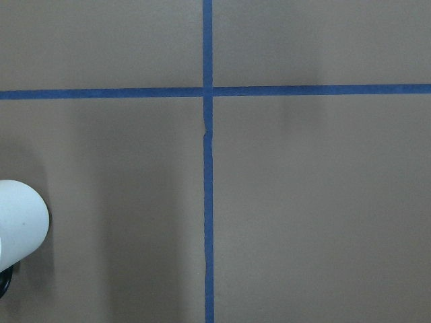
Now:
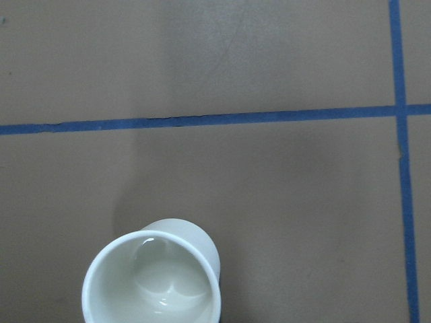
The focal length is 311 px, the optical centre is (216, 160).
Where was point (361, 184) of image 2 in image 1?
[171, 154]
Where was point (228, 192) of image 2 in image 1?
[59, 158]
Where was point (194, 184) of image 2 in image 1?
[30, 150]
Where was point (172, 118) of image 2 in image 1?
[11, 91]
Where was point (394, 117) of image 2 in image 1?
[202, 97]
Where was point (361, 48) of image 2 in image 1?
[175, 34]
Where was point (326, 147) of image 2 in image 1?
[143, 121]
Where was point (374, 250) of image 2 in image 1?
[180, 210]
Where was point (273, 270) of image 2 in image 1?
[97, 225]
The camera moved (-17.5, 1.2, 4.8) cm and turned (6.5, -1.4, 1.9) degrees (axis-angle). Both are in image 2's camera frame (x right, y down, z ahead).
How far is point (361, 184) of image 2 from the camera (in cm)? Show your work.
Match in image 1: (171, 154)
Lens distortion: small
With the camera's turn undone = (171, 154) rotated by (-6.5, 1.4, -1.9) degrees = (179, 191)
Disparity in x = 179 - 361 = -182 px
Pixels from centre = 179 - 216 = -37 px
Depth = (focal length * move right - pixels from centre * move ahead) / disparity = (311 * (-17.5) - (-37) * 4.8) / (-182) = (-5442.5 - (-177.6)) / (-182) = -5264.9 / (-182) = 28.9 cm
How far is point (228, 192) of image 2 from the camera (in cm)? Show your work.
Match in image 1: (59, 158)
Lens distortion: small
With the camera's turn undone = (59, 158) rotated by (-6.5, 1.4, -1.9) degrees = (68, 198)
Disparity in x = 68 - 228 = -160 px
Pixels from centre = 68 - 216 = -148 px
Depth = (focal length * move right - pixels from centre * move ahead) / disparity = (311 * (-17.5) - (-148) * 4.8) / (-160) = (-5442.5 - (-710.4)) / (-160) = -4732.1 / (-160) = 29.6 cm
